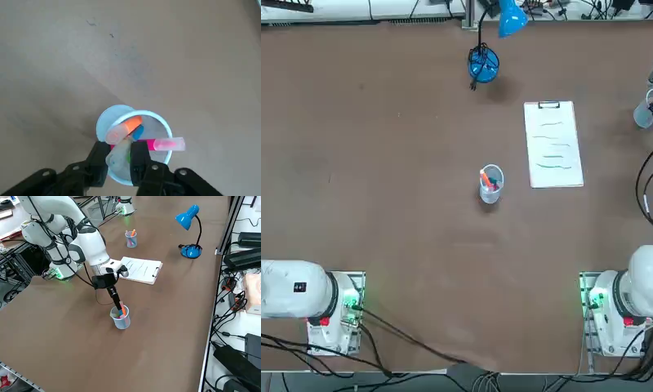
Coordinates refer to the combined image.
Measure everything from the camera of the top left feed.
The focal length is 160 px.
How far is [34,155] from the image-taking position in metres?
0.23

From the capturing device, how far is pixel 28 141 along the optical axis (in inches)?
8.93

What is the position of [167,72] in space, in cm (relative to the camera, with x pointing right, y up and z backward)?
(6.7, 5.0, -29.2)

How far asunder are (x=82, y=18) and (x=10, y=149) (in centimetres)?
21.7

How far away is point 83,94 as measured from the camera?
0.25 meters

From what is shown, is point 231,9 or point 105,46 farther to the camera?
point 231,9

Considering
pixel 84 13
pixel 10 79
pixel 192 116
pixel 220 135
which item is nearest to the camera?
pixel 10 79

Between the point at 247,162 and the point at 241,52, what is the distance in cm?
26.8

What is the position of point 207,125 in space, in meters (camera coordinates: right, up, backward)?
(0.160, -0.056, -0.334)

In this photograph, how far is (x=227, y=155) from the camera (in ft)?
1.19

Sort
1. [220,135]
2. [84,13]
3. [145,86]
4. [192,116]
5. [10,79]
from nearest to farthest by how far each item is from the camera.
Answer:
[10,79]
[84,13]
[145,86]
[192,116]
[220,135]

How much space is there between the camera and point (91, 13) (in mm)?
239

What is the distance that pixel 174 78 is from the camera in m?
0.30

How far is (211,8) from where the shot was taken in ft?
1.02

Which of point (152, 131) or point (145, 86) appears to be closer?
point (152, 131)

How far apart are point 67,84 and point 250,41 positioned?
1.305 ft

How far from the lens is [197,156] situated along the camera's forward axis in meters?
0.33

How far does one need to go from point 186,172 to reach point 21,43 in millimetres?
250

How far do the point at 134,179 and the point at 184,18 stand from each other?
294 mm

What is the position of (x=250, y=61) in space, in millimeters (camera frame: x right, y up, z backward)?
(272, 87, -359)

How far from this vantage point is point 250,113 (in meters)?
0.38

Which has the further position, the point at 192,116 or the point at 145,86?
the point at 192,116

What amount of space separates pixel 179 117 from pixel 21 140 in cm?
26.7
